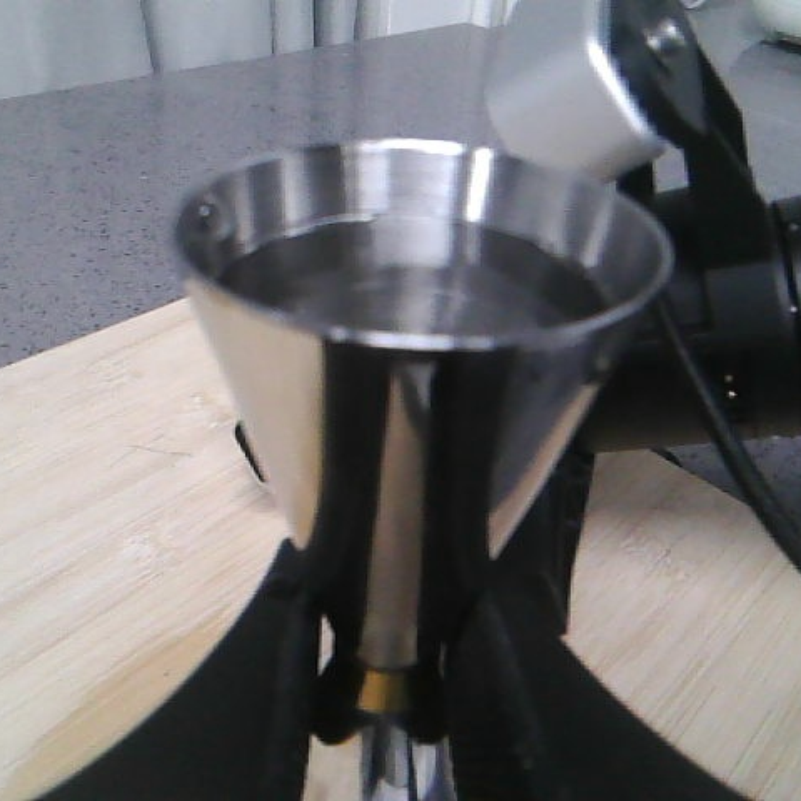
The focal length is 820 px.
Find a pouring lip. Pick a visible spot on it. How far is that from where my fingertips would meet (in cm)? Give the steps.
Where the fingertips would meet: pixel (388, 600), depth ≈ 11.6 cm
Pouring lip: pixel (536, 337), depth ≈ 6.3 cm
Ahead = object depth − fingertip depth = 6.3 − 11.6 = -5.3 cm
Right of the fingertips ≈ 1.1 cm
Down from the fingertips ≈ -3.5 cm
Total distance = √(ahead² + right² + down²) = √((-5.3)² + 1.1² + (-3.5)²) = 6.4 cm
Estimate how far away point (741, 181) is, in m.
0.164
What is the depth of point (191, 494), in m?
0.253
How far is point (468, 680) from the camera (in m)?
0.082
